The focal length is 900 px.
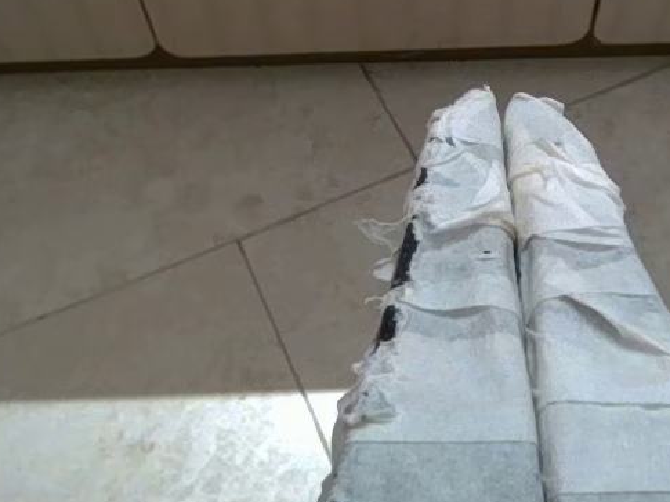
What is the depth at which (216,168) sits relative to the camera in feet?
2.940

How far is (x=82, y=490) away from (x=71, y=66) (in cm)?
44.9

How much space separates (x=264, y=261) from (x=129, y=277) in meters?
0.124

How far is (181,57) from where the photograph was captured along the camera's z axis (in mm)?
952

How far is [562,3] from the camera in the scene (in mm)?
822

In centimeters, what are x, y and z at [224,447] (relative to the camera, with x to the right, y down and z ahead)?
(-8.8, 16.0, 76.4)

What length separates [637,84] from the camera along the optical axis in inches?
35.57

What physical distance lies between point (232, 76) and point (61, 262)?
25.8 centimetres

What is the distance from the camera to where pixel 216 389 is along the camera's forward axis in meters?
0.789

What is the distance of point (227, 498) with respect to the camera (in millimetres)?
744

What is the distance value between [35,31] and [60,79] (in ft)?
0.325

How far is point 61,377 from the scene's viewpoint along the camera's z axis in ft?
2.646

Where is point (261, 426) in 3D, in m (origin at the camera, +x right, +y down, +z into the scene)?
(-0.058, 0.145, 0.769)

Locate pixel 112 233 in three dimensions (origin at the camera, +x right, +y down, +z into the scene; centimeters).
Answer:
(-20.6, -1.8, 87.1)

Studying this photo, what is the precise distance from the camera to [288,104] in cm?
92.9

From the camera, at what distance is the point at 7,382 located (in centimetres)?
81.0

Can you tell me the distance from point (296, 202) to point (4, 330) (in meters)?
0.282

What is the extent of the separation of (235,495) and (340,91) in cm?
41.5

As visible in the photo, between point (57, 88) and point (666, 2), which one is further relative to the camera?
point (57, 88)
